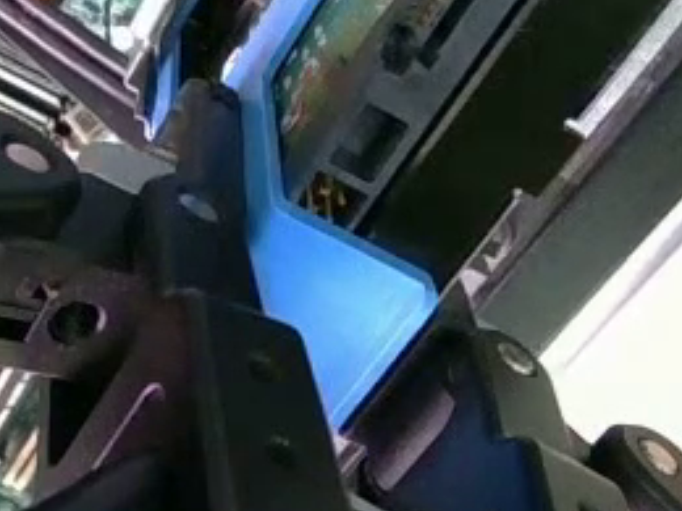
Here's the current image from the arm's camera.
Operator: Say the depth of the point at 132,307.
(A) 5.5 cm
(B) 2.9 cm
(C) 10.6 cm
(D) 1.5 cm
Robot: C
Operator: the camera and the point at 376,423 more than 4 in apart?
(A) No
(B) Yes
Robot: B
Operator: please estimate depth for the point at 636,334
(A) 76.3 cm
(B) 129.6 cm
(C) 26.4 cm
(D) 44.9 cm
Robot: D
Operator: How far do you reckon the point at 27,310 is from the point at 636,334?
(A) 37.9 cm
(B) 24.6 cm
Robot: A
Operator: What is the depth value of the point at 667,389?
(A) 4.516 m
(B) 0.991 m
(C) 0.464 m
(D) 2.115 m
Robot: C
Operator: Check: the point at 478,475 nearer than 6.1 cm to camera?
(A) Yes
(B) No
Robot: B
